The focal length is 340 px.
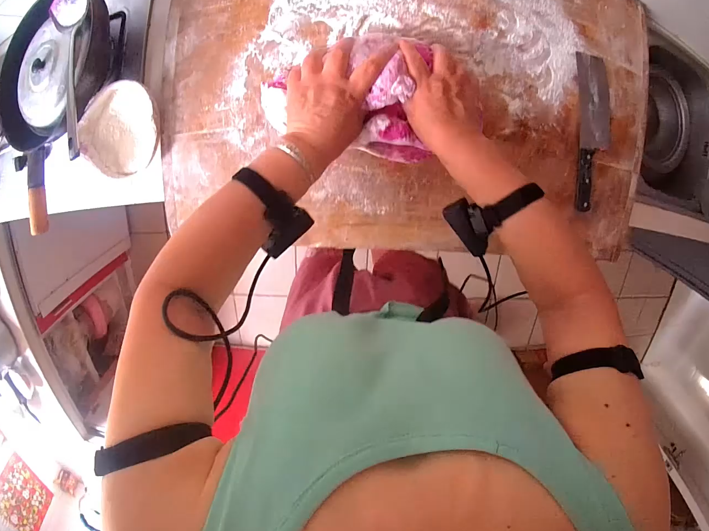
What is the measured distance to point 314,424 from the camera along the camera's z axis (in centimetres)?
20.2

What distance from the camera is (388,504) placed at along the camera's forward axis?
15.7 cm

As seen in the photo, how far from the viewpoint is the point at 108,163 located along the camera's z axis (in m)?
0.437

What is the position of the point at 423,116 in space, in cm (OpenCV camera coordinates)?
(7.9, -17.7, 36.6)

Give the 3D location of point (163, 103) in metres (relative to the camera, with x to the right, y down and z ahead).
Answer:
(-0.309, -0.259, 0.430)

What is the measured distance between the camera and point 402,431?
0.193 m

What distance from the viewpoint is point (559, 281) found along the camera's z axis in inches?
11.90

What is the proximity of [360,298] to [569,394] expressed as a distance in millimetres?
310

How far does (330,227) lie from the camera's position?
515mm

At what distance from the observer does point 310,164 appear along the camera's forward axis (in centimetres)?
36.1

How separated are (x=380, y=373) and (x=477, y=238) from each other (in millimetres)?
224

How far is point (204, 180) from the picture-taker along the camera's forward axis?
1.581 feet

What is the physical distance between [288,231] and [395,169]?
0.626 ft

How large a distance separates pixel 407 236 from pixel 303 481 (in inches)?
16.34

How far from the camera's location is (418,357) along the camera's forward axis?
0.854 ft

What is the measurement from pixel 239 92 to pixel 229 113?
1.32 inches

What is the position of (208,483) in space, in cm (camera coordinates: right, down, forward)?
(-9.3, 13.2, 16.1)
